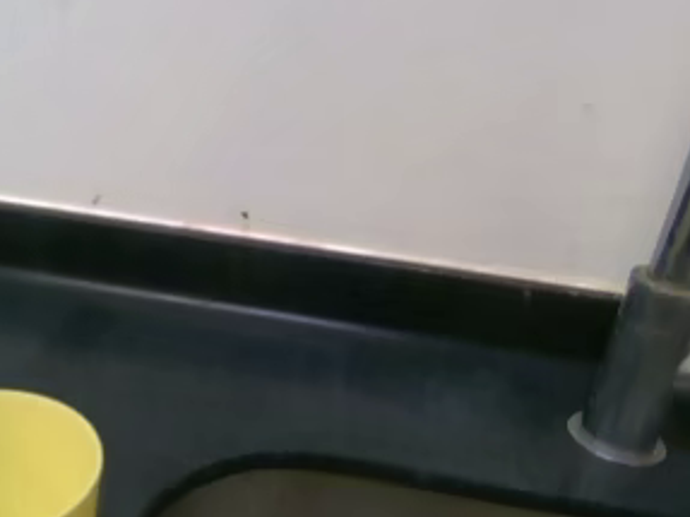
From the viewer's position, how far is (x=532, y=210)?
50.2cm

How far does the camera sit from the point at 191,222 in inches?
20.28

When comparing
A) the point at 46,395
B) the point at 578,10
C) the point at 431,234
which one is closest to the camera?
the point at 46,395

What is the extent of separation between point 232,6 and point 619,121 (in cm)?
23.4

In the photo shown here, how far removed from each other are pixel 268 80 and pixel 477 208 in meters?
0.15

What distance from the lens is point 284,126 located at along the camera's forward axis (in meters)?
0.49

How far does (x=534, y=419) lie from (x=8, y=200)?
35.9 cm

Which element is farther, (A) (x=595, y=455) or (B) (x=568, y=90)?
(B) (x=568, y=90)

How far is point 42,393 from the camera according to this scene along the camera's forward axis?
390mm

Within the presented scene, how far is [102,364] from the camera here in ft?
1.39

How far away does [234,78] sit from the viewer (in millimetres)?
483

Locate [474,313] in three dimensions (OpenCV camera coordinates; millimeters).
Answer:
(80, 36, 507)

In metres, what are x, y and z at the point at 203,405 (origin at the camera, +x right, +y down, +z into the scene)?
(-0.074, 0.077, 0.402)

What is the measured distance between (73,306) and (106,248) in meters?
0.05

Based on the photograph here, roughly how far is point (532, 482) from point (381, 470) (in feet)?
0.24

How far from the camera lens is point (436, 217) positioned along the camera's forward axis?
50.7cm

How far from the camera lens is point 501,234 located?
508 millimetres

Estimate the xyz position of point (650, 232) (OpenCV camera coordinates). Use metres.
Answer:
(0.182, -0.015, 0.503)

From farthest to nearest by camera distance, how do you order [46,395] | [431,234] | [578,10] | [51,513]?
[431,234] > [578,10] > [46,395] > [51,513]

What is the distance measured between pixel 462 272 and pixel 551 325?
6.4 cm

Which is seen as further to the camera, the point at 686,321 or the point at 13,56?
the point at 13,56

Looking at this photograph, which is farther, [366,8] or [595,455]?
[366,8]

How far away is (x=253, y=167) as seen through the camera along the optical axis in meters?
0.50
